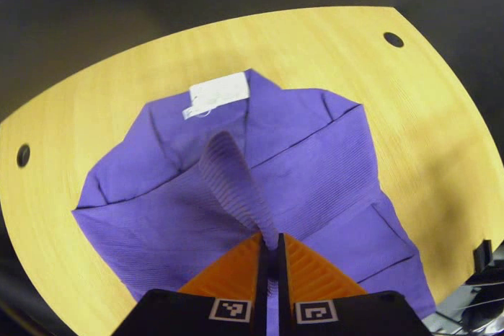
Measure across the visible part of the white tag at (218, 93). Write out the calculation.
True size: about 9.5 cm
Edge pixels: (191, 102), (248, 85)
Apparent size = sqrt((248 - 191)^2 + (102 - 85)^2) = 59 px
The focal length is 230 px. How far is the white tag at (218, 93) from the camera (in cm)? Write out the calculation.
Depth = focal length * true size / apparent size = 230 * 9.5 / 59 = 37.0 cm
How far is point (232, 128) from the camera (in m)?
0.330
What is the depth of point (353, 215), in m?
0.295
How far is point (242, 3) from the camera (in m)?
0.358
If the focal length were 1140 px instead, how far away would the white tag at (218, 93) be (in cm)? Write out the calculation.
Depth = focal length * true size / apparent size = 1140 * 9.5 / 59 = 183.6 cm
